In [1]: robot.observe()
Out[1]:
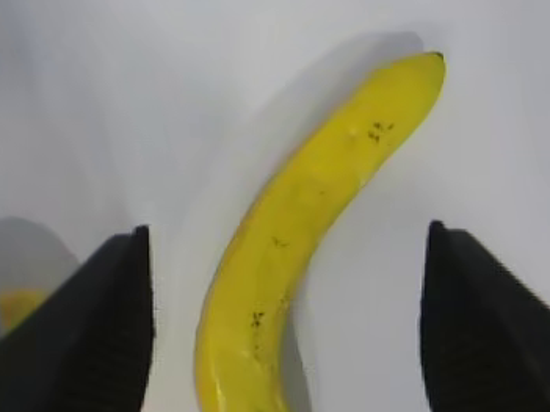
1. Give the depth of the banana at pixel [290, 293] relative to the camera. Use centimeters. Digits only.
32.8
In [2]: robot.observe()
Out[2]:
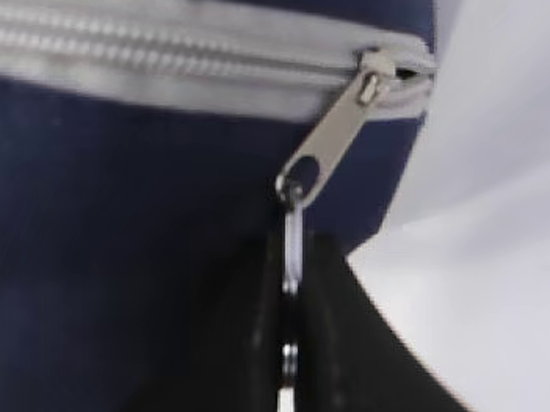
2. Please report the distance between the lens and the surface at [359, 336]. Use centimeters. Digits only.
8.9
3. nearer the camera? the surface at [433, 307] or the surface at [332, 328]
surface at [332, 328]
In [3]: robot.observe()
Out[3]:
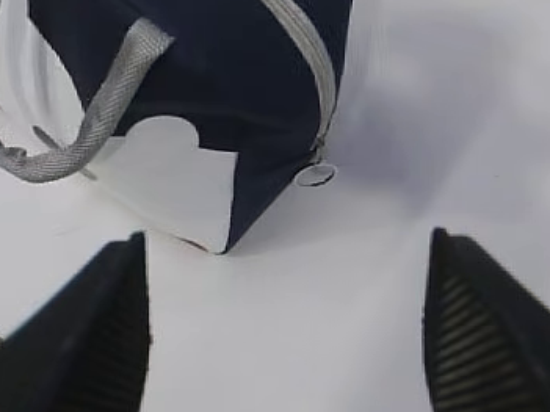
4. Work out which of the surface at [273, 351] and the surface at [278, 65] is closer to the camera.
surface at [278, 65]
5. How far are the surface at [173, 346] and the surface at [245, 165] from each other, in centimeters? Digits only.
13.7
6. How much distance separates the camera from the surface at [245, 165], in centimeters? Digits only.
43.4
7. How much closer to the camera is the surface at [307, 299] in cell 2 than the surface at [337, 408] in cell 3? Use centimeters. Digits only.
40.0
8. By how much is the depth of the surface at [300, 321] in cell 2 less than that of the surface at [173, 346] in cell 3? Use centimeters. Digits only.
39.8
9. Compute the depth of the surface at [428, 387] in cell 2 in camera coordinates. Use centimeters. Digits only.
7.8
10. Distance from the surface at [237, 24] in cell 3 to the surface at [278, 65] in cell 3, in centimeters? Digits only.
2.9
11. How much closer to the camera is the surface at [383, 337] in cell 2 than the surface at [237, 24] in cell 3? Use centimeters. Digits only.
26.4
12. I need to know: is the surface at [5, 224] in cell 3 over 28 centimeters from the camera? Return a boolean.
True
